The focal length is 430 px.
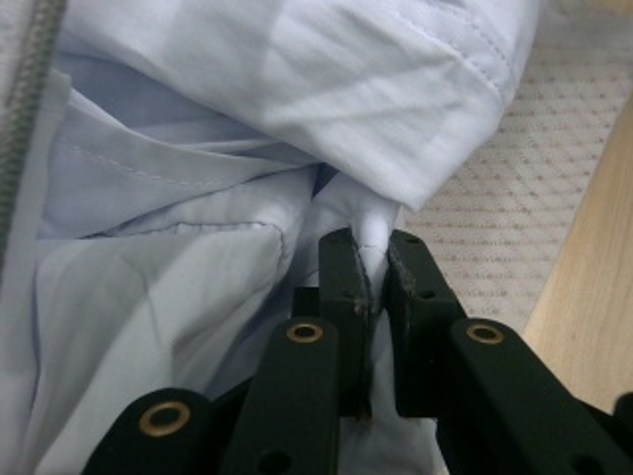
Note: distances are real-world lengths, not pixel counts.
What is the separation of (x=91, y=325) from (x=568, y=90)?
0.683ft

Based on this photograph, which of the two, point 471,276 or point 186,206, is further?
point 471,276

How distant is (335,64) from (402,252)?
45 millimetres

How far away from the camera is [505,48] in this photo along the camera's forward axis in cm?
10.3

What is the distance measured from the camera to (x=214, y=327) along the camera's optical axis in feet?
0.376

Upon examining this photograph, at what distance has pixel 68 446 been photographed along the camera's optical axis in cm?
9.3

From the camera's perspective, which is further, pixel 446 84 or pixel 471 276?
pixel 471 276

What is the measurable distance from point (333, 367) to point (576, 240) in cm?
13.9

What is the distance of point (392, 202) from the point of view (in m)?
0.118

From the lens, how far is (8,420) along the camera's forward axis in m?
0.099

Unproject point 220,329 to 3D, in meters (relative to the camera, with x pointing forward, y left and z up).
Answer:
(0.116, 0.026, -0.025)

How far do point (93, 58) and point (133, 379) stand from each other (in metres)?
0.088

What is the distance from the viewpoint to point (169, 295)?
0.111 meters

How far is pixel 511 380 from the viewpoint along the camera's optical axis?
6.0 centimetres

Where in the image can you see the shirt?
(307, 80)

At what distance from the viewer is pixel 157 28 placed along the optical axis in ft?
0.320

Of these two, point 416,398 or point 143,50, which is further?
point 143,50

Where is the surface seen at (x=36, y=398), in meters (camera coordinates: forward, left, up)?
(0.106, 0.068, -0.039)
